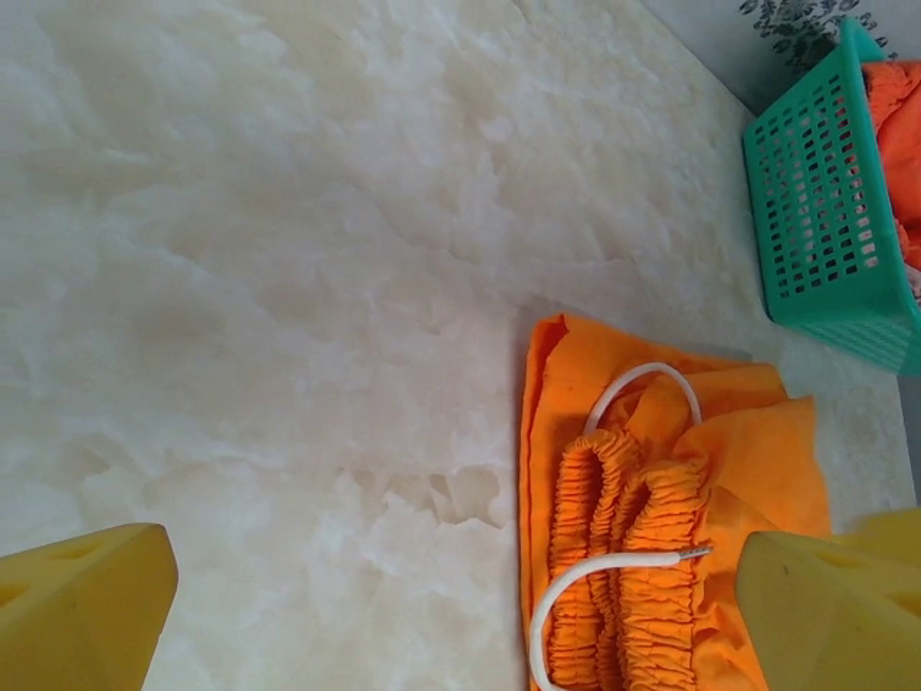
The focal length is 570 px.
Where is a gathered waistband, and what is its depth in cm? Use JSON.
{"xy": [633, 518], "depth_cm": 26.1}
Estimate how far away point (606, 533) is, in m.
0.263
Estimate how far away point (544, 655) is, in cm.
25.2
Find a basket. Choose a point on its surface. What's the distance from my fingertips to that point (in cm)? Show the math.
Where the fingertips would meet: at (455, 557), depth ≈ 9.4 cm
Basket: at (828, 216), depth ≈ 42.9 cm
Ahead = object depth − fingertip depth = 42.9 − 9.4 = 33.5 cm
Right of the fingertips ≈ 28.8 cm
Down from the fingertips ≈ -13.7 cm
Total distance = √(ahead² + right² + down²) = √(33.5² + 28.8² + (-13.7)²) = 46.3 cm
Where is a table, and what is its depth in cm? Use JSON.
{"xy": [288, 216], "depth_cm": 23.4}
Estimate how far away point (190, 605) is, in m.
0.182
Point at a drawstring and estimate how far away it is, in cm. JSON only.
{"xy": [619, 560], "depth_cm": 25.3}
